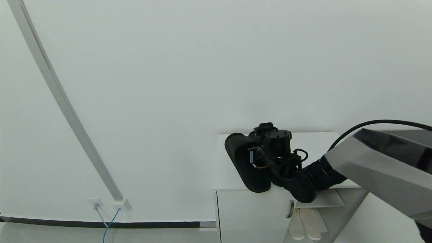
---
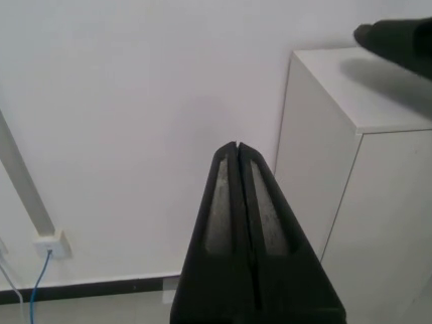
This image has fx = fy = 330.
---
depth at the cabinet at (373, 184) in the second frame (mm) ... 423
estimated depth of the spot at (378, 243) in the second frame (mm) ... 515
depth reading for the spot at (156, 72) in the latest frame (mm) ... 579
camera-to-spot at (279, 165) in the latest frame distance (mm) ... 699
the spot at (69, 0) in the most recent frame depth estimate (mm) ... 495
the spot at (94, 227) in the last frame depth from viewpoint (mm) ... 799
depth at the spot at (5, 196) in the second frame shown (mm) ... 703
